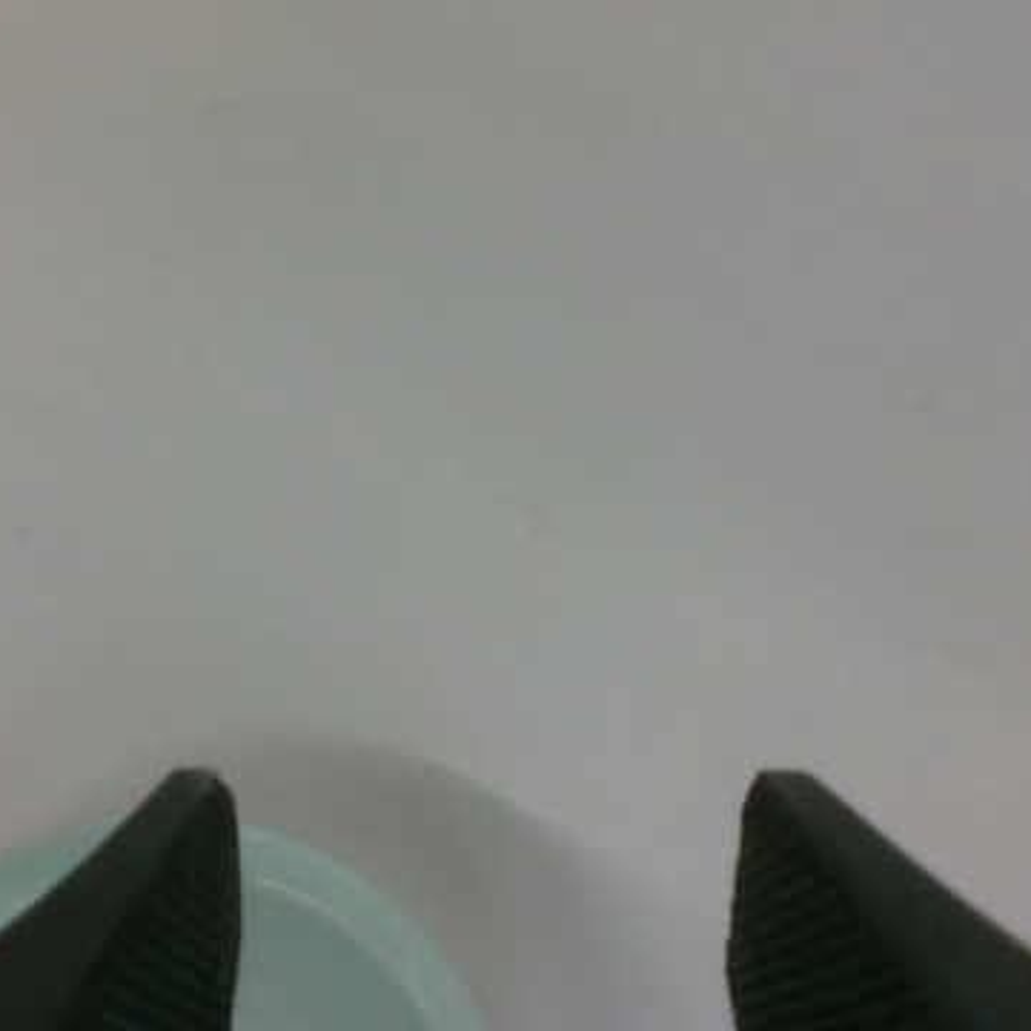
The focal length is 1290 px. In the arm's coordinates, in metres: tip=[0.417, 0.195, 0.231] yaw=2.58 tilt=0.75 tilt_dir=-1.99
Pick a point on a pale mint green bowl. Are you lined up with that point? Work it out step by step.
Pale mint green bowl: pixel (345, 969)
Going straight down, the gripper lands at: (566, 985)
Gap right in the picture ≈ -0.052 m
Gap up in the picture ≈ 0.003 m
Picture right, in the arm's axes = (cos(yaw), sin(yaw)) = (cos(2.58), sin(2.58)) = (-0.846, 0.533)
Picture up, in the arm's axes = (-sin(yaw), cos(yaw)) = (-0.533, -0.846)
Move = gap right * picture right + gap up * picture up = -0.052 * (-0.846, 0.533) + 0.003 * (-0.533, -0.846) = (0.042, -0.030) m
New position = tip + move = (0.417, 0.195) + (0.042, -0.030) = (0.459, 0.165) m
Length of the move = sqrt(0.042^2 + (-0.030)^2) = 0.052 m
Lined up (within 0.02 m)? 0.052 >= 0.02, so no
